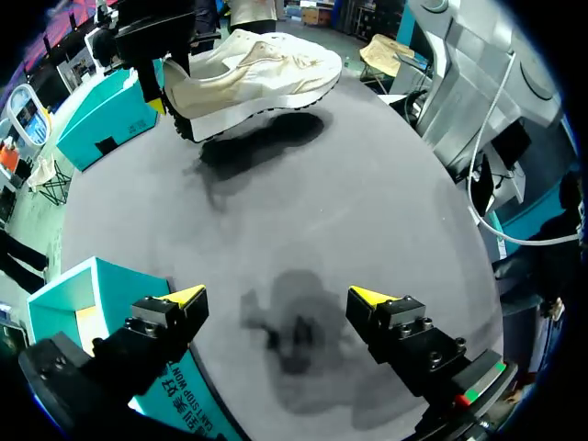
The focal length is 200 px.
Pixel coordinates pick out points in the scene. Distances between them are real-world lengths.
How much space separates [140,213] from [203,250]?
0.155 meters

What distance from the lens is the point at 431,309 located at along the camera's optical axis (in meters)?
0.227

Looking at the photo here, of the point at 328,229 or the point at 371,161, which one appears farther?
the point at 371,161

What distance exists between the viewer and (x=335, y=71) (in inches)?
9.04

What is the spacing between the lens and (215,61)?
164 millimetres

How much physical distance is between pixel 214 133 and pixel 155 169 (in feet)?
0.608

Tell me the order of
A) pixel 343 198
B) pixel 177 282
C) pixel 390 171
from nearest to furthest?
pixel 177 282, pixel 343 198, pixel 390 171

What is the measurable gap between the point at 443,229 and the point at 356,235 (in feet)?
0.652

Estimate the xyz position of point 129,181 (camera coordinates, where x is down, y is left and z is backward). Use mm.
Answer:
(-81, 331, -302)

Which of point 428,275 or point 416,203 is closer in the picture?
point 428,275

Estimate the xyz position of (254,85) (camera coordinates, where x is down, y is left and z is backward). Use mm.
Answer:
(-164, 40, -195)

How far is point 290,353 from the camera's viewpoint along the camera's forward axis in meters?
0.208

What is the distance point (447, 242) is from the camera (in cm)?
27.5

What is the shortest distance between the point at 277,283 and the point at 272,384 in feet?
0.479

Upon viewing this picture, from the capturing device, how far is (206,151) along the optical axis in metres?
0.329

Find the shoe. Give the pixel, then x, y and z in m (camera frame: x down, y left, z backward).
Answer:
(262, 69), at (-0.189, 0.031, -0.189)

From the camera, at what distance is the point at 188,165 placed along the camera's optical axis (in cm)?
31.6

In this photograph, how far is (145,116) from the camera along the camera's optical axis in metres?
0.329
